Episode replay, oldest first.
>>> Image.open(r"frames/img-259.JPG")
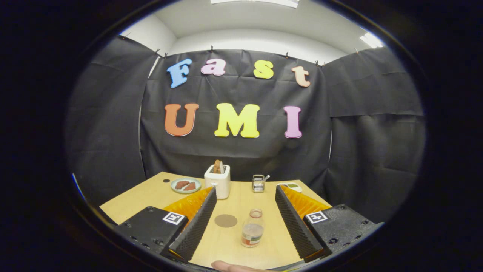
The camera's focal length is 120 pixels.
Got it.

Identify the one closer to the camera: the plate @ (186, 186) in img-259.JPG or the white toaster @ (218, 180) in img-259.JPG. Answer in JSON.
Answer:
{"estimate": "white toaster"}
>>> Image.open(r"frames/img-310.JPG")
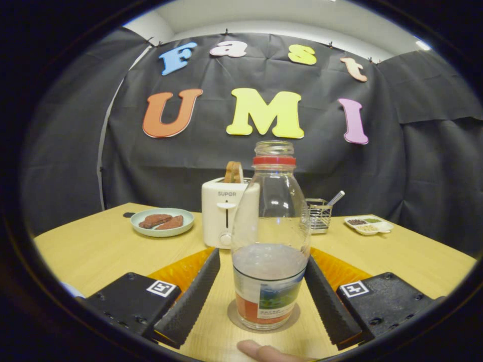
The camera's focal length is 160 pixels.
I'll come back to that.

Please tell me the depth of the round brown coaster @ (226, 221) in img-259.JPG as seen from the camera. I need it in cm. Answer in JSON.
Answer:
{"estimate_cm": 38.6}
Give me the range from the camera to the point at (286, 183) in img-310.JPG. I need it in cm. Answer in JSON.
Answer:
{"estimate_cm": 10.9}
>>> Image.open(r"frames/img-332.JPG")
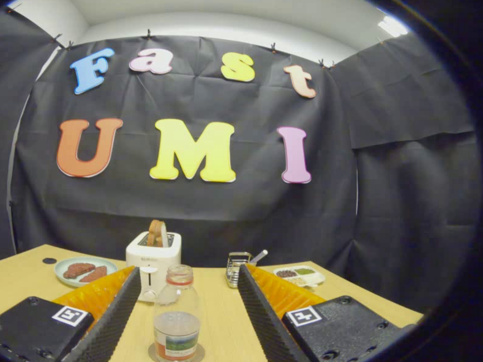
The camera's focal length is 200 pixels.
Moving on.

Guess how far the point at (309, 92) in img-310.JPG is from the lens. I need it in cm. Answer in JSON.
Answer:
{"estimate_cm": 66.7}
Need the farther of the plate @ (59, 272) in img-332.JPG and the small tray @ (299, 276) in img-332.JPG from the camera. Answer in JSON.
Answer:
{"estimate": "small tray"}
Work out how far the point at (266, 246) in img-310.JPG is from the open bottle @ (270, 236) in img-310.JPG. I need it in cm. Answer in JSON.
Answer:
{"estimate_cm": 0.8}
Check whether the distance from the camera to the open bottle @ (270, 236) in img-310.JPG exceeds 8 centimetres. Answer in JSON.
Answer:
{"estimate": true}
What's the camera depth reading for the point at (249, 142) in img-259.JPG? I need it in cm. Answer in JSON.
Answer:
{"estimate_cm": 93.2}
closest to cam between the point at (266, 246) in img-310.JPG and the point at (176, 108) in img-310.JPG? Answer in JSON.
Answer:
{"estimate": "point at (266, 246) in img-310.JPG"}
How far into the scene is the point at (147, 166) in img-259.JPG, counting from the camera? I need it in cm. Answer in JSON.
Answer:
{"estimate_cm": 87.1}
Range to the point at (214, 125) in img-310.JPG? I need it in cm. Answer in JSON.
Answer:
{"estimate_cm": 68.1}
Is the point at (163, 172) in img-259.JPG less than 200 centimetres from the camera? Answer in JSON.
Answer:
{"estimate": true}
